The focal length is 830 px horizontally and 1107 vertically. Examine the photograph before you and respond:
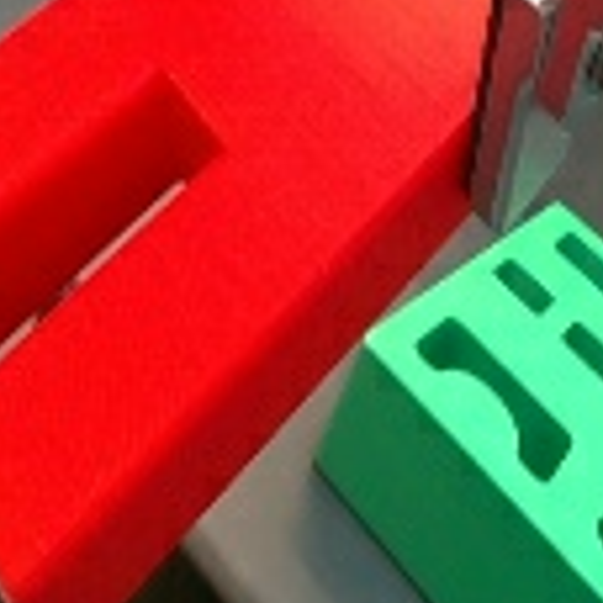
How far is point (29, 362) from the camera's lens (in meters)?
0.111

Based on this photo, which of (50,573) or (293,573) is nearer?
(50,573)

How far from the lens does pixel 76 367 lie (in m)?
0.111

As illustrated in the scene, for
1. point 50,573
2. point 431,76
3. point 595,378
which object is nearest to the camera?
point 50,573

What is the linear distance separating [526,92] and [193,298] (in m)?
0.051

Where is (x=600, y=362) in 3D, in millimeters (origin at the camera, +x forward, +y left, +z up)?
(397, -143, -21)

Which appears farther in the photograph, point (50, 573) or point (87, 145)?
point (87, 145)

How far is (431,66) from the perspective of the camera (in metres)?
0.129

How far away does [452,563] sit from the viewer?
30.7 centimetres

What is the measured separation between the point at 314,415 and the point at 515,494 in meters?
0.095

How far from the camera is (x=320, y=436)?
348mm

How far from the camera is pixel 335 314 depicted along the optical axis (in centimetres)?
12.3

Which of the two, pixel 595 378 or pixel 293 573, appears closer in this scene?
pixel 293 573

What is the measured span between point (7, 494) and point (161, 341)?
2.3 centimetres

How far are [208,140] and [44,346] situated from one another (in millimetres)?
34

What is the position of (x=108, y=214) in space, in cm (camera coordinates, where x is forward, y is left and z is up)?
(13.9, 3.2, 1.1)

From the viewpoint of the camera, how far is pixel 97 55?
5.21 inches

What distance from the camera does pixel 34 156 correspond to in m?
0.125

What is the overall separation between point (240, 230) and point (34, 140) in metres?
0.035

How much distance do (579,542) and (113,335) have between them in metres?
0.222

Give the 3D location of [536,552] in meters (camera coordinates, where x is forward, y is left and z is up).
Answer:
(0.287, -0.080, -0.063)

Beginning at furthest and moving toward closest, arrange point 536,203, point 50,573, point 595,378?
point 536,203, point 595,378, point 50,573

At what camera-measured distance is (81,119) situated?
128mm
